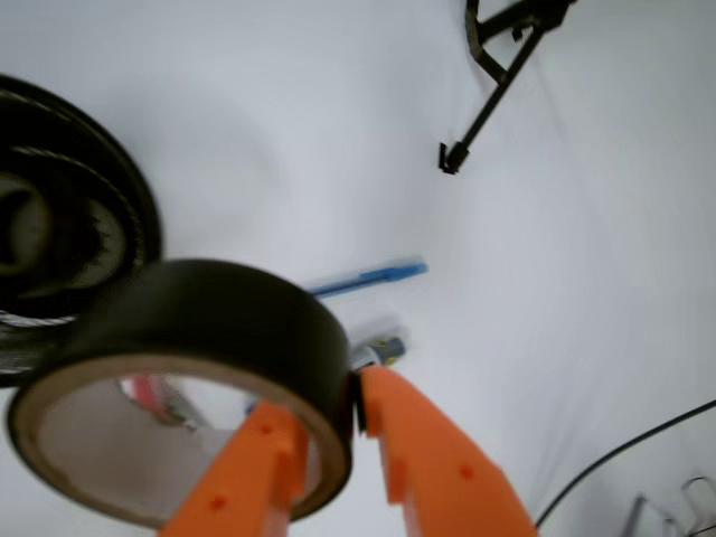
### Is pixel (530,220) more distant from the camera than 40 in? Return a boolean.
False

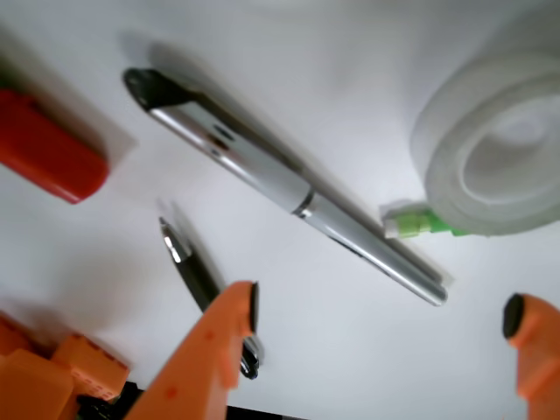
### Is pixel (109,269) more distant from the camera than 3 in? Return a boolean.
True

